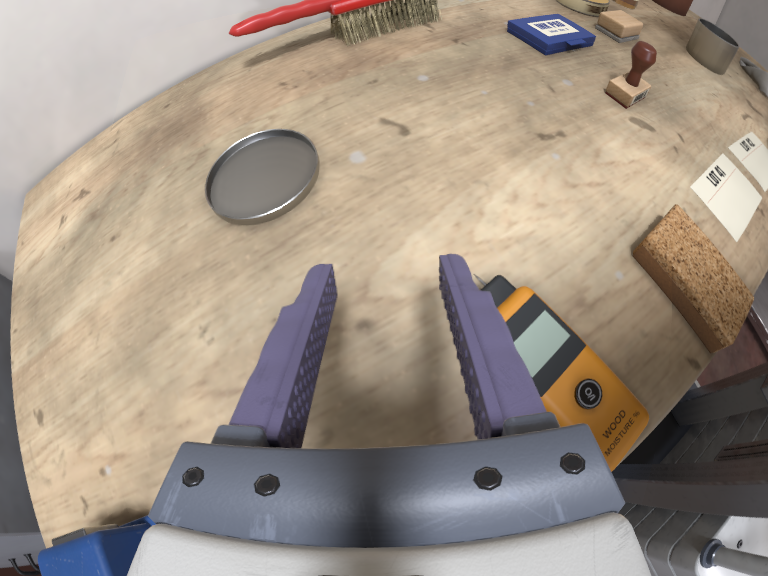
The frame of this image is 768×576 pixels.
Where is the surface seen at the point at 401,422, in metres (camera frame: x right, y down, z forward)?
(0.011, 0.082, 0.213)

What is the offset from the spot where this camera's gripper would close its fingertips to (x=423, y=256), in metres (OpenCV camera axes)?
(0.027, -0.017, 0.090)

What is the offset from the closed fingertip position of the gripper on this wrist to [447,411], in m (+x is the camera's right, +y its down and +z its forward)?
(0.037, 0.081, 0.045)

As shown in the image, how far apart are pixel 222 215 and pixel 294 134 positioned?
10.4 centimetres

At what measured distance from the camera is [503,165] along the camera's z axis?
0.290 m

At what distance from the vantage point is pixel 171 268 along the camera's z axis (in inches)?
10.68

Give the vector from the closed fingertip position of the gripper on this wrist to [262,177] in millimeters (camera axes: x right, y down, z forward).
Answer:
(-108, -91, 133)

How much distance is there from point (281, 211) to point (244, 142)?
10.4 cm

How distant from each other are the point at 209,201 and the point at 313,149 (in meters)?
0.103

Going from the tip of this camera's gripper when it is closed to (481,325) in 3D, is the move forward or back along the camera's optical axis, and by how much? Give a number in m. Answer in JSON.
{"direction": "back", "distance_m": 0.060}

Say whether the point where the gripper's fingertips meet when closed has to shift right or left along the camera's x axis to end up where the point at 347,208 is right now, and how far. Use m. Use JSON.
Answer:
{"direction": "left", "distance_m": 0.030}

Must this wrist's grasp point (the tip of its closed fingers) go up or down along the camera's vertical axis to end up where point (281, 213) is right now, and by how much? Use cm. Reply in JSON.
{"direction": "up", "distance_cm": 5.3}

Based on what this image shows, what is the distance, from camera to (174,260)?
0.274 meters

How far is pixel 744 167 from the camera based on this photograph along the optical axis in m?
0.285

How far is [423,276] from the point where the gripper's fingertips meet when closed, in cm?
8.8

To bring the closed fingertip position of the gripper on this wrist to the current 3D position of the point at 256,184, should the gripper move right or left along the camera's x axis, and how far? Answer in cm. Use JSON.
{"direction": "left", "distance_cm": 11.2}

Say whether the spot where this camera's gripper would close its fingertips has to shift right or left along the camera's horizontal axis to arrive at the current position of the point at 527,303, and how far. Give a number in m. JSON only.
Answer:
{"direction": "right", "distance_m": 0.085}

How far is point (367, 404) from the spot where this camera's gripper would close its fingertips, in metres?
0.093

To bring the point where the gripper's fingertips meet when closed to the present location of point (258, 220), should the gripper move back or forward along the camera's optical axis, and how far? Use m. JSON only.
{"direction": "forward", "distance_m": 0.108}

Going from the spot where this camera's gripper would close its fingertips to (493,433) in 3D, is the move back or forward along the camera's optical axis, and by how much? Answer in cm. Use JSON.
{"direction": "back", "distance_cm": 9.3}
